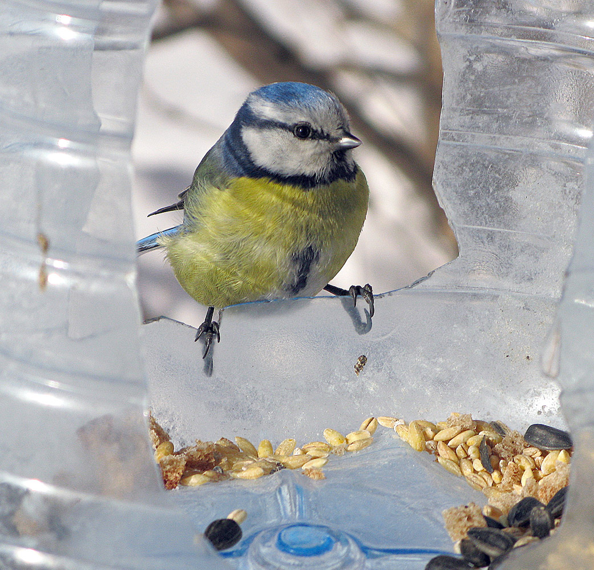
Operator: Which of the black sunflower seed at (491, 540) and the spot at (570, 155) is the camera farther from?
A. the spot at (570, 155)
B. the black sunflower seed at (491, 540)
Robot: A
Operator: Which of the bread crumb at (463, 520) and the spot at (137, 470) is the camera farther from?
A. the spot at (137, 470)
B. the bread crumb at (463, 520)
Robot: B
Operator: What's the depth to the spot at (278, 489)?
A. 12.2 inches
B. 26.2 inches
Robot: A
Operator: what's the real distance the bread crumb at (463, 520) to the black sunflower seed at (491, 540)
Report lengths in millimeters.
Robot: 11 millimeters.
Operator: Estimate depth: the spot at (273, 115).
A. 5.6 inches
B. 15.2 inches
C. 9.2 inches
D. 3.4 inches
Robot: B
